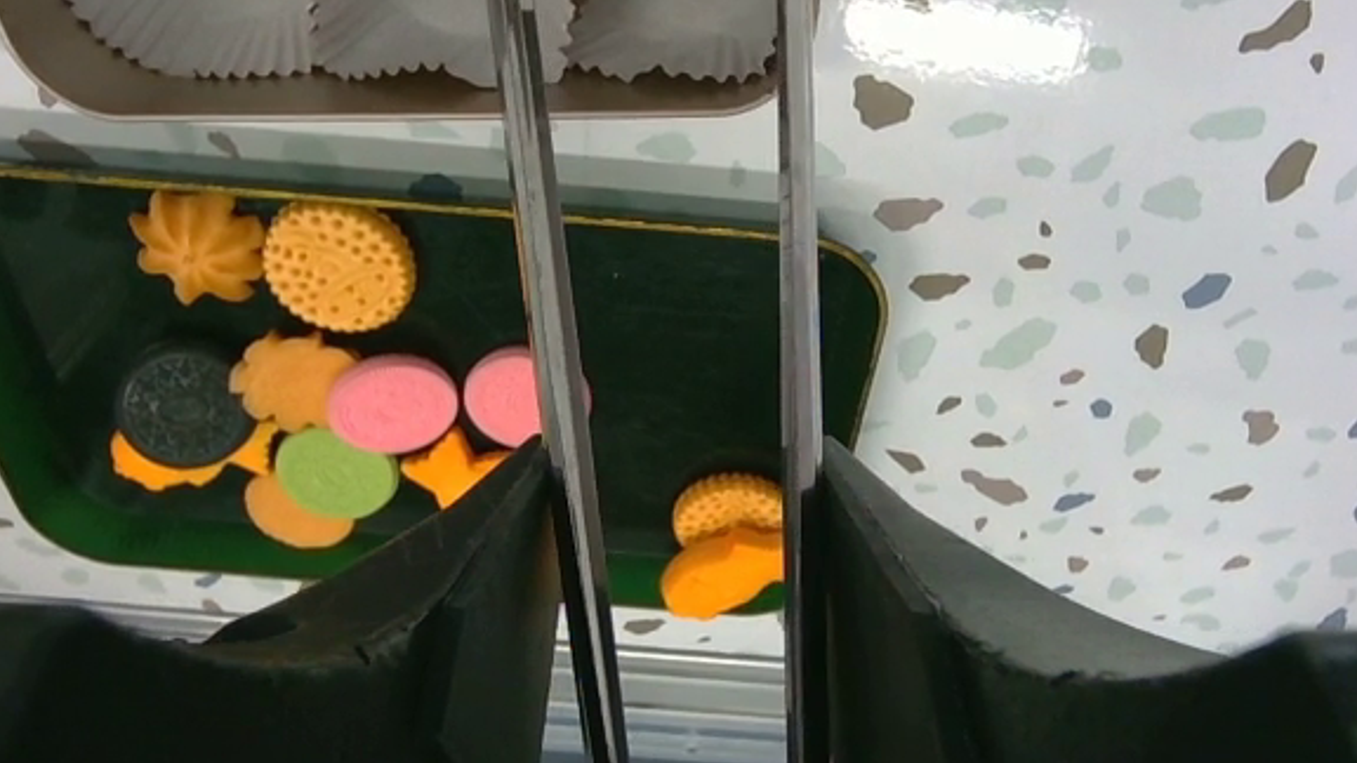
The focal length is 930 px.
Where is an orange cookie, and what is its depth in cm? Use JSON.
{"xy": [340, 269], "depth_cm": 29.4}
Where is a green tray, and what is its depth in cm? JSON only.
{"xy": [38, 304], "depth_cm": 32.1}
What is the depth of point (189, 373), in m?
0.32
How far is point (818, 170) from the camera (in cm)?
28.5
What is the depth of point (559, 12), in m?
0.23
